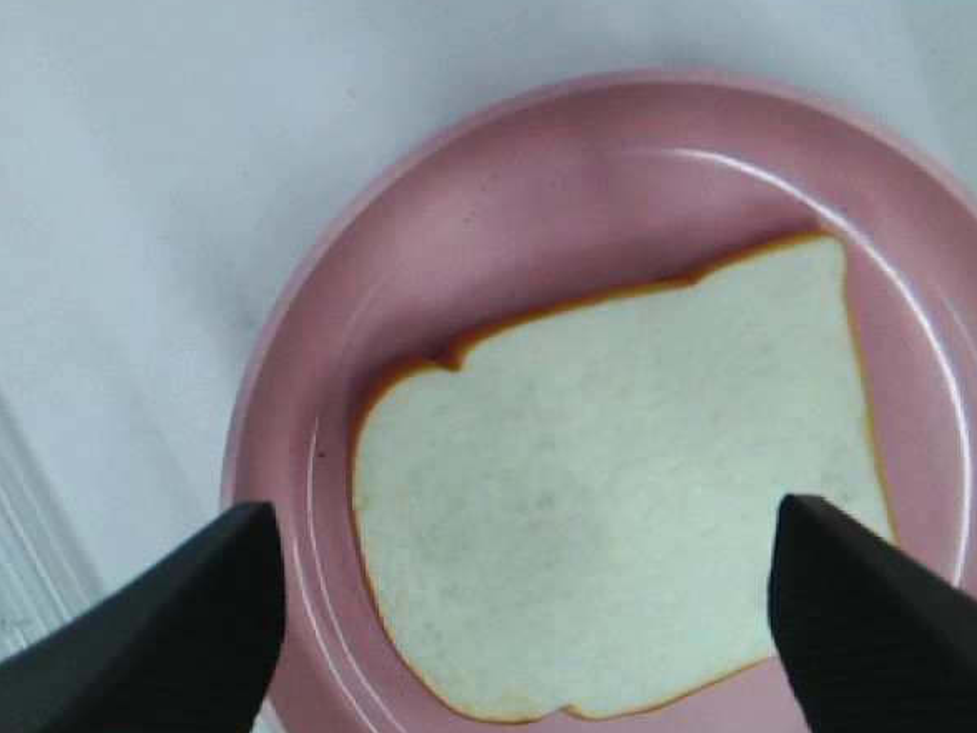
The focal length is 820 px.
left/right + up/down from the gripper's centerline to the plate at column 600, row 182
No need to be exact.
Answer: Right 2 centimetres, up 4 centimetres
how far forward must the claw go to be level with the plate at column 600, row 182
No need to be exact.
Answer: 11 centimetres
